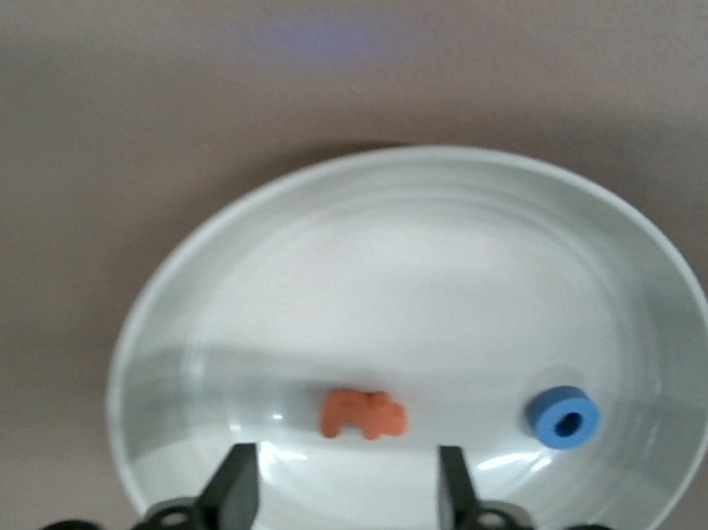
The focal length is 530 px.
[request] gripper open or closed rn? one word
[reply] Open
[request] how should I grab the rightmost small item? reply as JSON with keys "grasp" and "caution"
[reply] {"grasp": "pinch it across its outer sides", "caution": "it's round and may roll, so center the fingers before closing"}
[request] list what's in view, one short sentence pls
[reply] An orange animal-shaped piece and a blue ring-shaped piece in a pale dish on a brownish surface, with dark gripper fingers at the bottom edge.
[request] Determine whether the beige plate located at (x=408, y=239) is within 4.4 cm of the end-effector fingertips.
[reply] no
